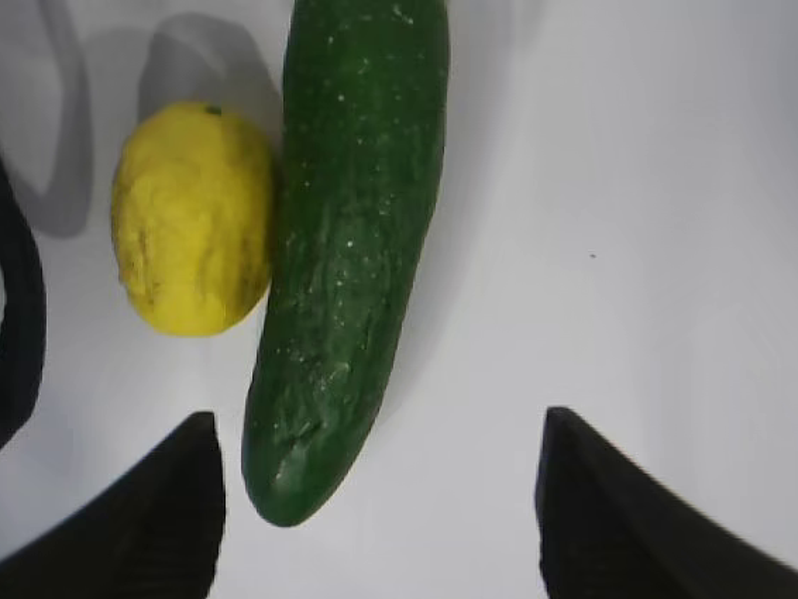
For the lemon versus the cucumber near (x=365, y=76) in the camera frame, the vertical direction is down.
The side of the image the lemon must move toward to reach the cucumber is the right.
